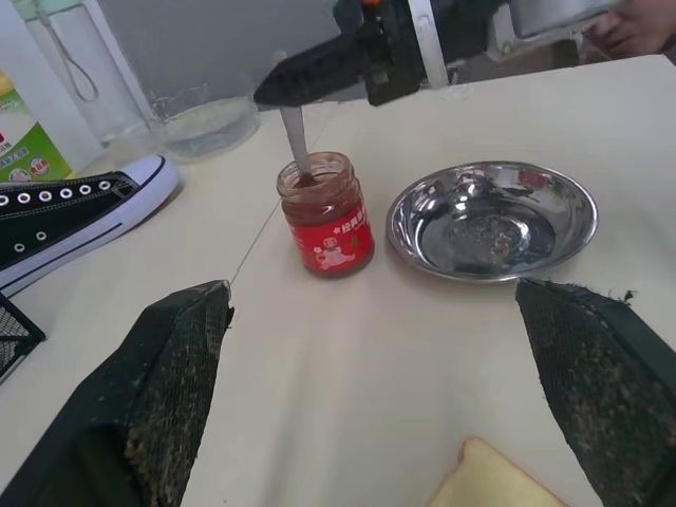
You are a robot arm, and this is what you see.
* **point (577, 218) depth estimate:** 0.272m.
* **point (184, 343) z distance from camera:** 0.073m.
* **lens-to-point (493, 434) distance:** 0.203m.
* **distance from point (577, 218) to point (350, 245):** 0.154m.
